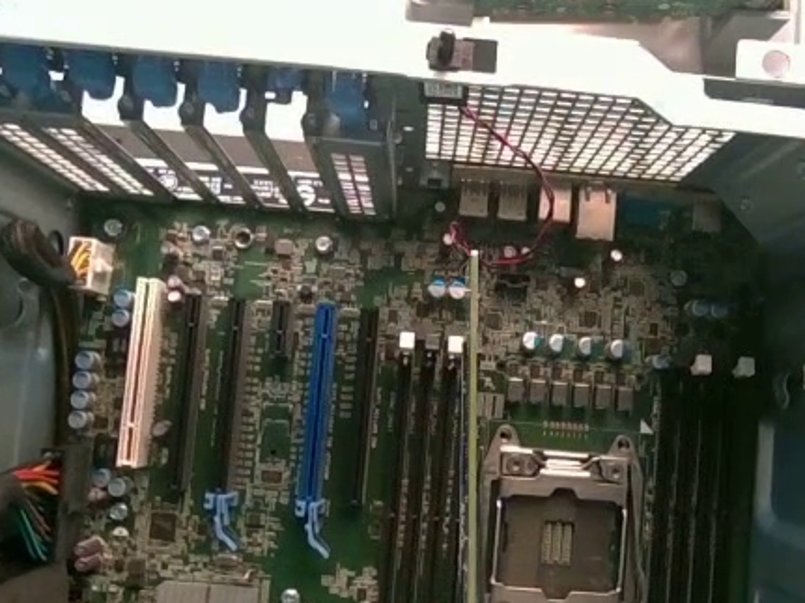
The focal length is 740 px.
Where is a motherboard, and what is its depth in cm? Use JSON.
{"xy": [277, 402], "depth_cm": 34.5}
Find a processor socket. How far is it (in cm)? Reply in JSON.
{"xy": [563, 504], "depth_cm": 34.2}
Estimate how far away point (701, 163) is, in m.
0.295
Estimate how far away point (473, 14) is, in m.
0.342
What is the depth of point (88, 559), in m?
0.328
